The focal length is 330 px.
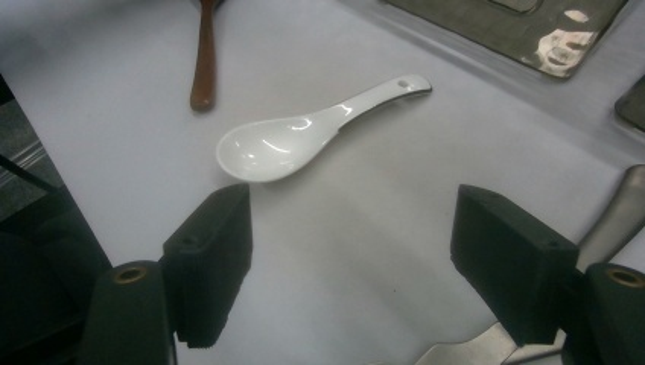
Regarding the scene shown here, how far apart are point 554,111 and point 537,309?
0.535 ft

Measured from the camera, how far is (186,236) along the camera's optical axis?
0.231 ft

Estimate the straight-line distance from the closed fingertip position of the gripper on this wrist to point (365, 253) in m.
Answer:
0.061

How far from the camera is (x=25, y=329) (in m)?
0.192

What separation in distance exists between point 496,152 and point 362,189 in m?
0.076

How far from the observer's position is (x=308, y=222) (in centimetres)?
17.6

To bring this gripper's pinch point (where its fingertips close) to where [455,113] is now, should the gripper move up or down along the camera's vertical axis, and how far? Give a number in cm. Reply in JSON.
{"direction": "up", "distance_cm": 4.8}

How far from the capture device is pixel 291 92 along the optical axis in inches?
8.71

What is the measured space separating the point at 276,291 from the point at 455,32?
0.661 feet

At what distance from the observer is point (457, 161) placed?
0.181 m

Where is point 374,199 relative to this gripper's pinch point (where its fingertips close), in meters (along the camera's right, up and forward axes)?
(0.019, -0.003, 0.064)

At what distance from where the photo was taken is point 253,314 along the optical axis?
15.7 cm

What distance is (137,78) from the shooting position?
0.808 feet

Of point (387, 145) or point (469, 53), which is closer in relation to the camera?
point (387, 145)

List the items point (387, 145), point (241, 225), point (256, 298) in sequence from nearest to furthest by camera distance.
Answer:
point (241, 225) → point (256, 298) → point (387, 145)

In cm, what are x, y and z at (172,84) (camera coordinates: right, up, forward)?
(-10.8, 7.1, 23.9)

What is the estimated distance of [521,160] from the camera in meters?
0.177

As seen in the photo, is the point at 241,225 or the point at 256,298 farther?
the point at 256,298

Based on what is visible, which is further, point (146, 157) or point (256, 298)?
point (146, 157)

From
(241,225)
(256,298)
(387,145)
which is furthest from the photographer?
(387,145)

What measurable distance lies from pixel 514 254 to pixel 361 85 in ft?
0.538

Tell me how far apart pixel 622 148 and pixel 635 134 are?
12 mm

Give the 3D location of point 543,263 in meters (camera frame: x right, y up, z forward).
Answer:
(0.044, -0.016, 0.066)

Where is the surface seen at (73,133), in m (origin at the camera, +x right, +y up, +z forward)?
(-0.173, 0.035, 0.229)

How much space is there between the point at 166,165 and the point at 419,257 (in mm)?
158

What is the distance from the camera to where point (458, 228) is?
0.313 feet

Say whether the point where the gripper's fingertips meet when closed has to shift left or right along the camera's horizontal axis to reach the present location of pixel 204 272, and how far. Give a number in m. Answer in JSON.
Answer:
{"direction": "left", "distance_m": 0.032}
